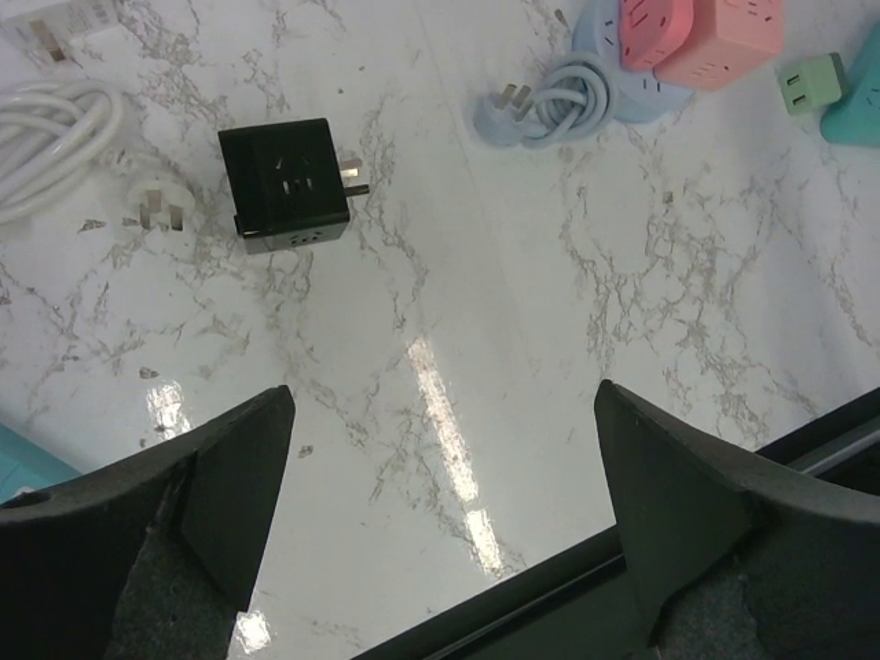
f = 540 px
### Taking horizontal pixel position as a number rising toward the right, does the plug @ (285, 172) score higher than the pink cube socket @ (655, 26)?
No.

### Moving the center of a region of interest from the pink cube socket @ (655, 26) over to the plug @ (285, 172), is the horizontal move to the right or left?
Left.

